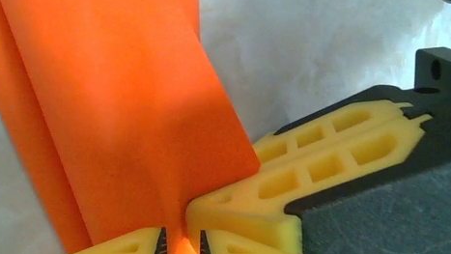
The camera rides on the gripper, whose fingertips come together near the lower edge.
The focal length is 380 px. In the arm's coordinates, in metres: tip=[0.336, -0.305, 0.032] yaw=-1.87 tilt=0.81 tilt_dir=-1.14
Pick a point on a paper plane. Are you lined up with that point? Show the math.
Paper plane: pixel (101, 67)
Going straight down, the gripper lands at: (148, 233)
Gap right in the image ≈ -0.020 m
Gap up in the image ≈ 0.044 m
Image right, in the arm's axes = (cos(yaw), sin(yaw)) = (cos(-1.87), sin(-1.87)) = (-0.295, -0.956)
Image up, in the arm's axes = (-sin(yaw), cos(yaw)) = (0.956, -0.295)
Move = gap right · image right + gap up · image up = -0.020 · (-0.295, -0.956) + 0.044 · (0.956, -0.295) = (0.048, 0.006) m
Goal = tip + move = (0.336, -0.305) + (0.048, 0.006) = (0.384, -0.299) m
Distance to move = √(0.048² + 0.006²) = 0.048 m
Lined up (within 0.02 m)? 0.048 ≥ 0.02, so no
